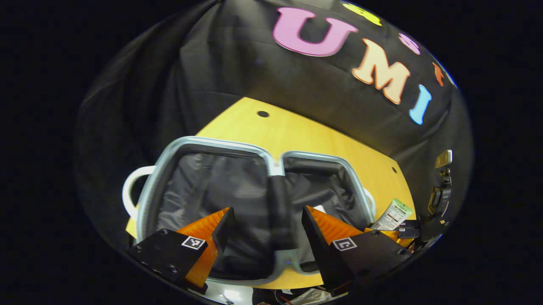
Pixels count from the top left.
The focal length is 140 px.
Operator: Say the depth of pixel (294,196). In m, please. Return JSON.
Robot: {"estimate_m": 0.296}
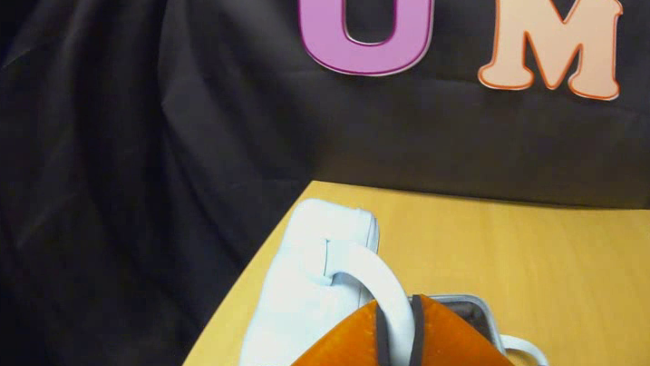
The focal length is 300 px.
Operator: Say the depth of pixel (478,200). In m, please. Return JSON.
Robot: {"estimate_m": 0.635}
